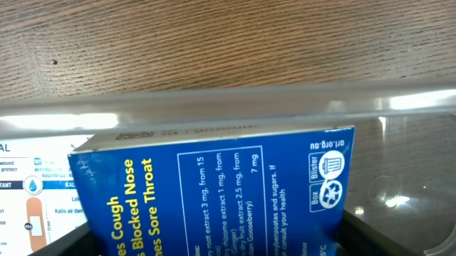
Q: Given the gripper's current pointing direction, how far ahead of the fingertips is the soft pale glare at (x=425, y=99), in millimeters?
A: 63 mm.
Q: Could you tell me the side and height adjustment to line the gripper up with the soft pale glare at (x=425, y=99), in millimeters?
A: 121 mm right; 27 mm up.
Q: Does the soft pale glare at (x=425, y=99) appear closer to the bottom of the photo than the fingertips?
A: No.
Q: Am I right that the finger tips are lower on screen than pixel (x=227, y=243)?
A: No.
